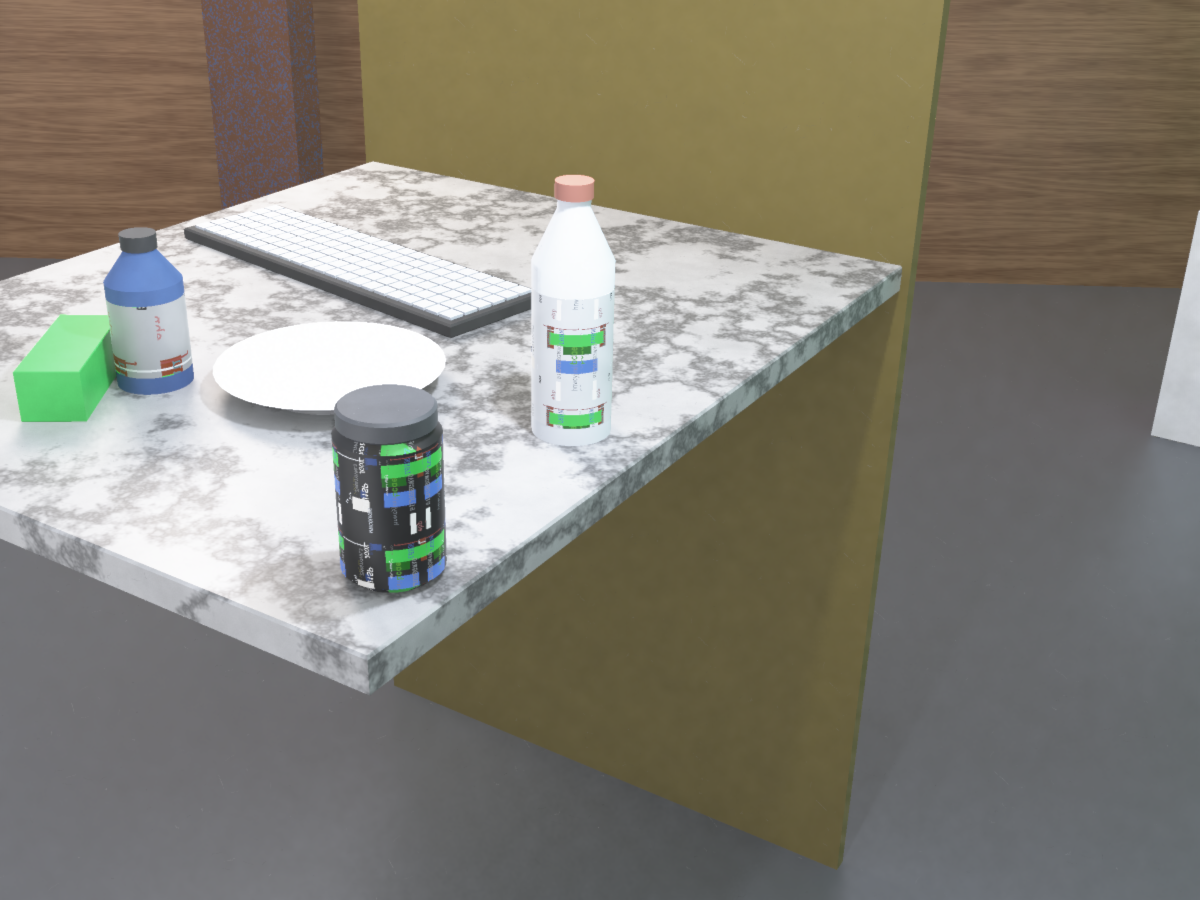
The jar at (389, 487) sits eighty-nine centimetres from the camera.
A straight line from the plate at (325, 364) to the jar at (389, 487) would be forty centimetres long.
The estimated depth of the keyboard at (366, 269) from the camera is one hundred forty-six centimetres.
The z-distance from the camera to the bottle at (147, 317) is one hundred eighteen centimetres.
